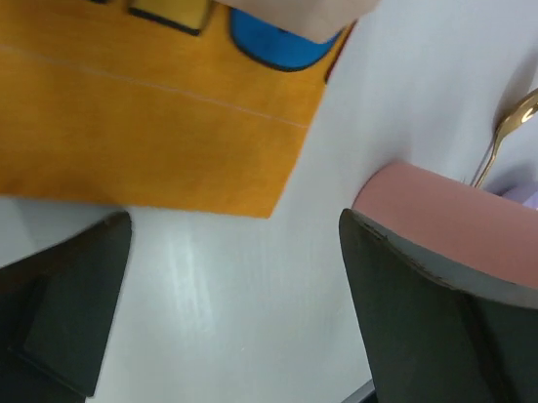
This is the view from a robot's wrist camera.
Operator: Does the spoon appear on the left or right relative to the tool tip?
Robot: Right
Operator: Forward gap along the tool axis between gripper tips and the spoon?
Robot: Roughly 13.0 centimeters
